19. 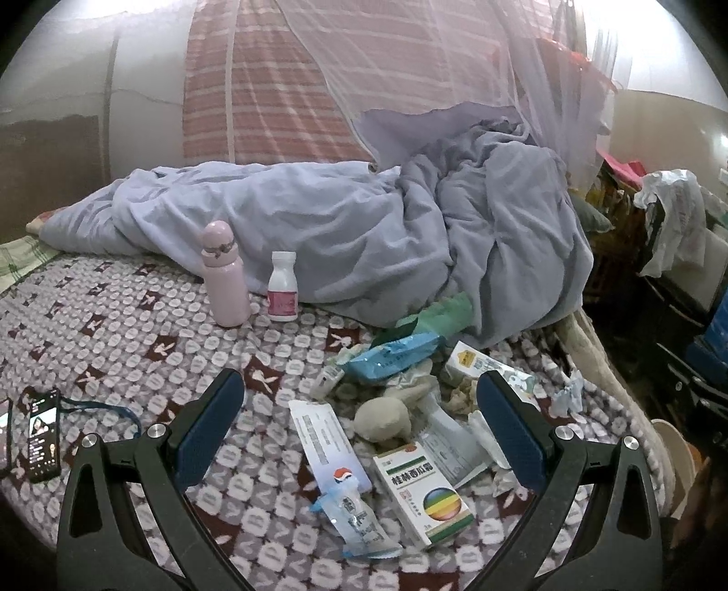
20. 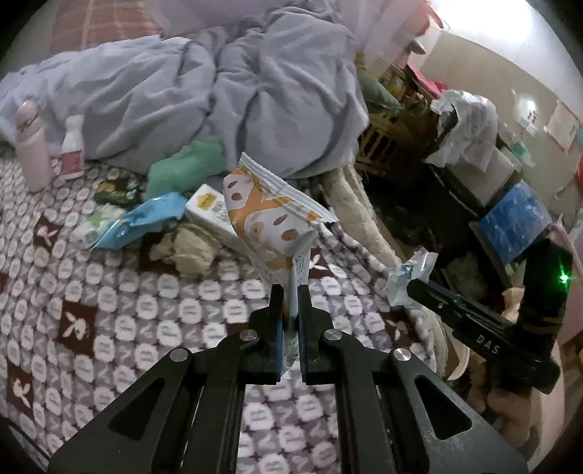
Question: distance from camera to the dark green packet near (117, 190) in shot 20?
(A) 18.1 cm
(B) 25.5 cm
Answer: B

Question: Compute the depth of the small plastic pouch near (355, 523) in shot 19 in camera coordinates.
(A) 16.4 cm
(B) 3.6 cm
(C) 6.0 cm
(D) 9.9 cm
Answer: A

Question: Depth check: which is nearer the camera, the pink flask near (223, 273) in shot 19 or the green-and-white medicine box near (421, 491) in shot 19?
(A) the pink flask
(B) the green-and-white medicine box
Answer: B

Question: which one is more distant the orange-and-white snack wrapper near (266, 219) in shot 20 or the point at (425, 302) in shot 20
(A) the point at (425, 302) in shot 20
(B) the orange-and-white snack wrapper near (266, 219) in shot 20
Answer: A

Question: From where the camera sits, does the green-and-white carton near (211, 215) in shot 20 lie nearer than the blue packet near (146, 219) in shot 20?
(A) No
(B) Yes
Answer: A

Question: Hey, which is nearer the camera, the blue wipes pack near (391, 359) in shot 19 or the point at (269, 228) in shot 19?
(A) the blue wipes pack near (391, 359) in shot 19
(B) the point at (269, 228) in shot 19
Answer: A

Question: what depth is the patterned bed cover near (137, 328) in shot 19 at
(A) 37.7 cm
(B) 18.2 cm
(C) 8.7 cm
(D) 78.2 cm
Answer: A

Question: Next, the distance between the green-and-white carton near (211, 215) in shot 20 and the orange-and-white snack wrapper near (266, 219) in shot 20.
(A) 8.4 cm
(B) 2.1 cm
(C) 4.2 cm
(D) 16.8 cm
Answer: D

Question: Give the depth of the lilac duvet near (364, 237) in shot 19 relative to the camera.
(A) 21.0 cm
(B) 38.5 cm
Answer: B

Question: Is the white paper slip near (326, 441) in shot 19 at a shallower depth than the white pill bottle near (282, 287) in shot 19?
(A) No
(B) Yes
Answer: B

